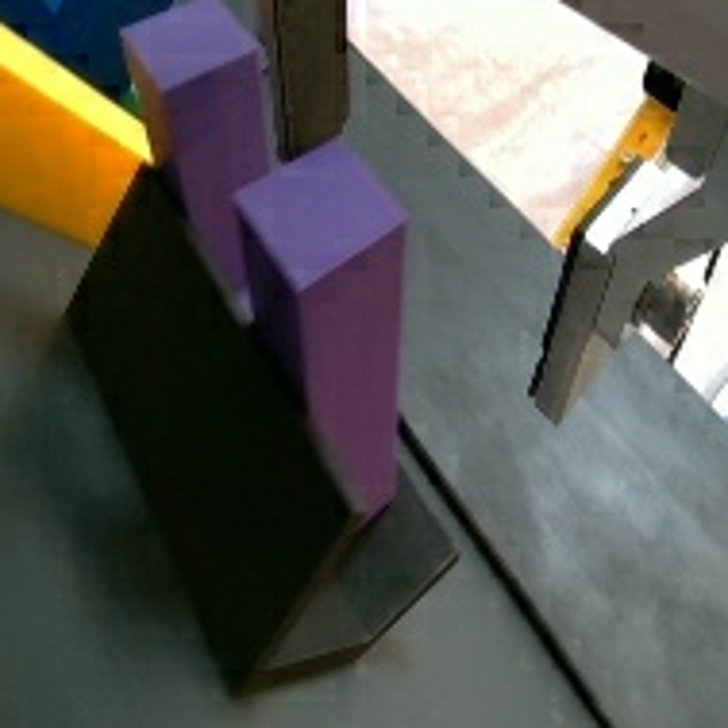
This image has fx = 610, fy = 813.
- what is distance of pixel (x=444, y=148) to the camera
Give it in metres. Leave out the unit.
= 0.552
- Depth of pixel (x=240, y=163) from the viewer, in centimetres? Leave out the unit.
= 19.1
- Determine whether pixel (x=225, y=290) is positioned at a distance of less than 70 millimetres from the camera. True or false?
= false
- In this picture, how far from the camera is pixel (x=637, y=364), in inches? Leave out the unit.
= 17.2
